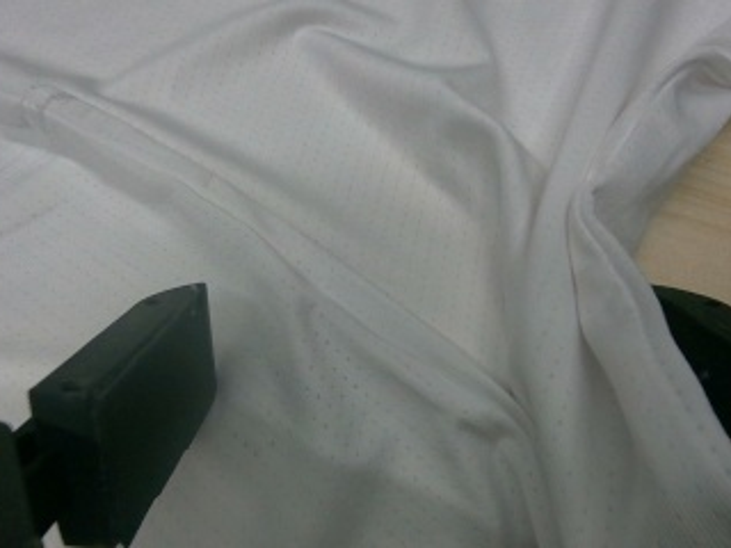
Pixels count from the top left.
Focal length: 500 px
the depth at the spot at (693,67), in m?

0.102 meters

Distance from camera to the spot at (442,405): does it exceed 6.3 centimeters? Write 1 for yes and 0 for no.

1

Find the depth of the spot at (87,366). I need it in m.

0.065 meters

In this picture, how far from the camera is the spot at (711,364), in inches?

2.9 inches

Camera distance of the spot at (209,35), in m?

0.125 meters

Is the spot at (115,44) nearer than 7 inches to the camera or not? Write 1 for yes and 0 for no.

1

